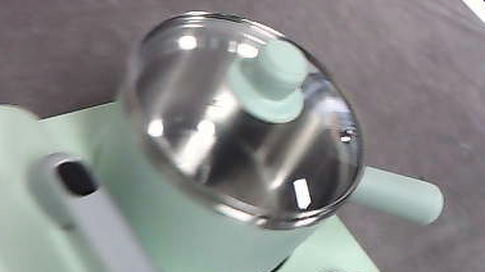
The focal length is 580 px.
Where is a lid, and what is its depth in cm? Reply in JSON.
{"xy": [239, 117], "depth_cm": 33.1}
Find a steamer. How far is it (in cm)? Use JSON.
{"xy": [195, 227], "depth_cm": 31.9}
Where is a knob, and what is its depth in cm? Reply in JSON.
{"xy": [273, 84], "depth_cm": 32.5}
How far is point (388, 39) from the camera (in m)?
0.755
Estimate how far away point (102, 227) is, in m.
0.289
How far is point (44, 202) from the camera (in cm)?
31.2
